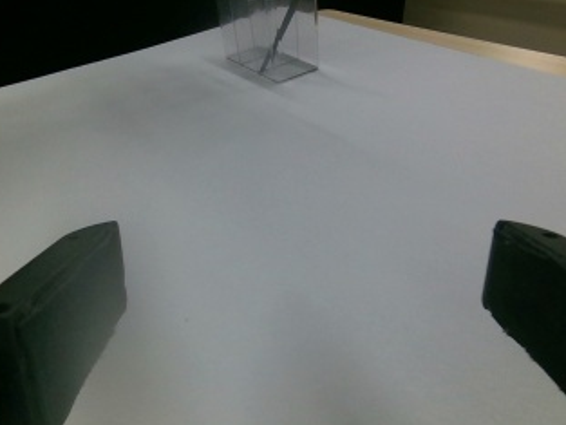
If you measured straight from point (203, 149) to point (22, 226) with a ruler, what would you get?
15.0 centimeters
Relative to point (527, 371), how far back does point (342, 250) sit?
6.4 centimeters
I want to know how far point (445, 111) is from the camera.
34.3 centimeters
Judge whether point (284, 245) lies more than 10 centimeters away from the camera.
yes
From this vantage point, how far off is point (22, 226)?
27.9 centimeters
